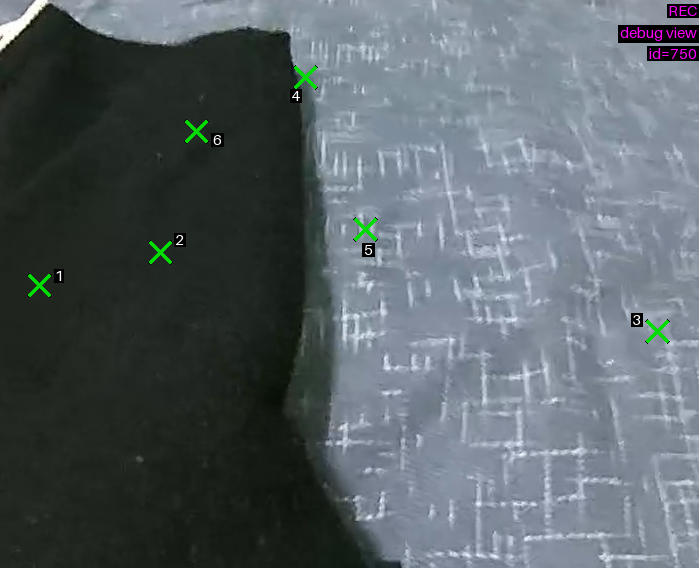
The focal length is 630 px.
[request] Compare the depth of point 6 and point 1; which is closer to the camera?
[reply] Closer: point 1
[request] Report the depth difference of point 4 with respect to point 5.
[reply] My estimate is 5.9cm.
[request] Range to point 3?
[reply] Somewhere near 15.4cm.
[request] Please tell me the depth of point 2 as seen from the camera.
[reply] Approximately 15.7cm.
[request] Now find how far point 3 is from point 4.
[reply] I'd say 16.1cm.
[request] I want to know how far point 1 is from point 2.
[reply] About 3.5cm, straight-line.
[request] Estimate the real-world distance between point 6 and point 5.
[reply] About 6.0cm apart.
